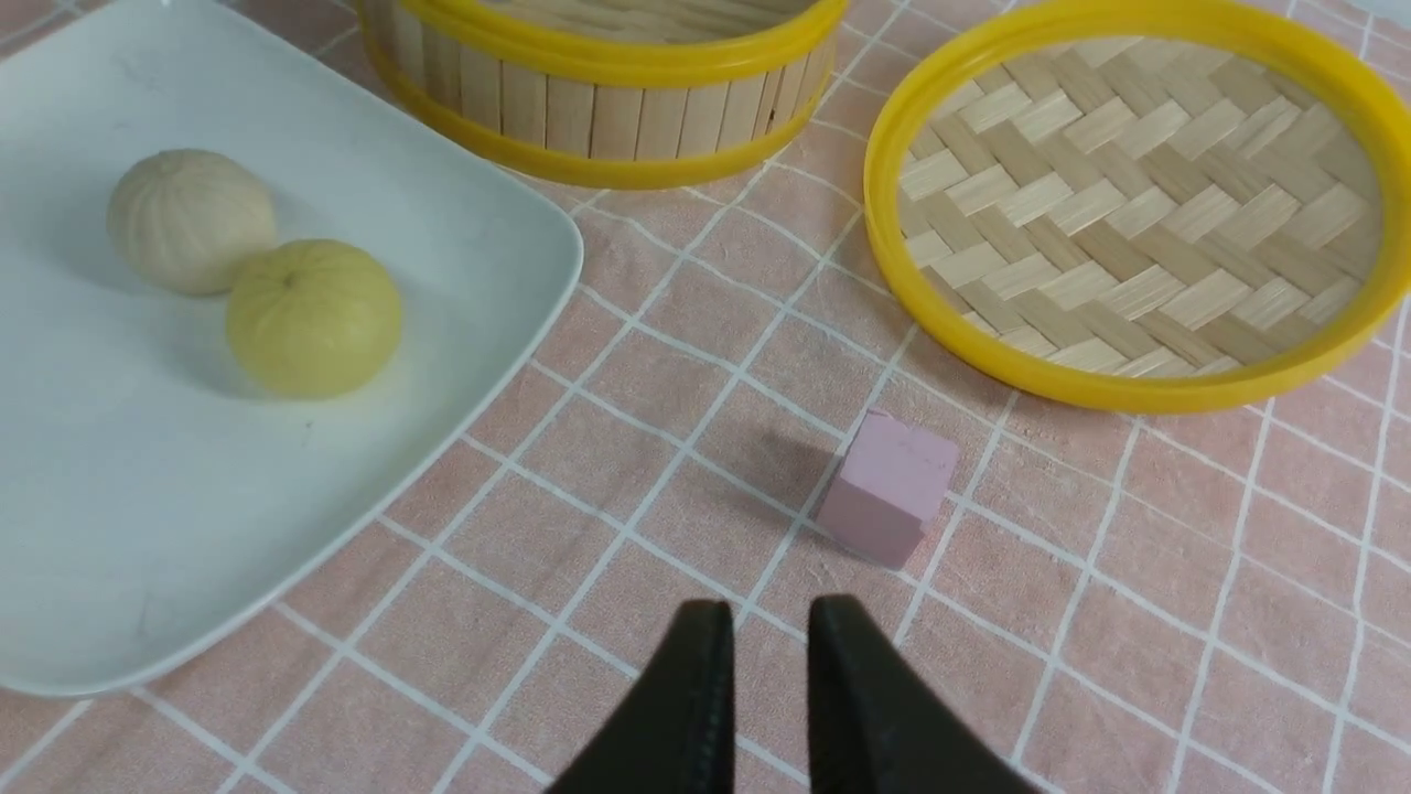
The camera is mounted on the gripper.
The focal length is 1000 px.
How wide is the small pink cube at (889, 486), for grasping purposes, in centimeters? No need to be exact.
3 centimeters
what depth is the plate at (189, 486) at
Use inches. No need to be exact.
12 inches
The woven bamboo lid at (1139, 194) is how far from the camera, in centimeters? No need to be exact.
45 centimeters
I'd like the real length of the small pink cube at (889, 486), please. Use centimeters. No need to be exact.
5 centimeters
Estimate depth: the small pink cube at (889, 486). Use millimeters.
324 millimeters
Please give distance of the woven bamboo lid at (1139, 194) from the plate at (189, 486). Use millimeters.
395 millimeters
